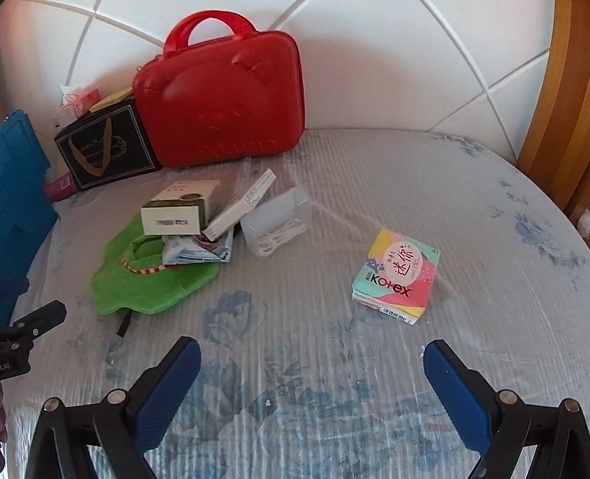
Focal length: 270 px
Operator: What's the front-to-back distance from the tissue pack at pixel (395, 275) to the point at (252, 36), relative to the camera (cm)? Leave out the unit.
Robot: 8.4
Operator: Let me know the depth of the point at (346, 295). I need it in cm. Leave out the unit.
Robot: 28.8
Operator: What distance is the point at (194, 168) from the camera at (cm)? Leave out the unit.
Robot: 50.5
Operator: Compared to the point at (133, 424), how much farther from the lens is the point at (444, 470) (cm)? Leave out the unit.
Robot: 8.8
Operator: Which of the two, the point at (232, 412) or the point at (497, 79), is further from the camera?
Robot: point at (497, 79)
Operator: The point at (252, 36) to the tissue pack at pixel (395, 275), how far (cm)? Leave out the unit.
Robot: 40.2
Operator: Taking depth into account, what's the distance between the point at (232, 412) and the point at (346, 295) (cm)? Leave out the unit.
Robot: 17.4
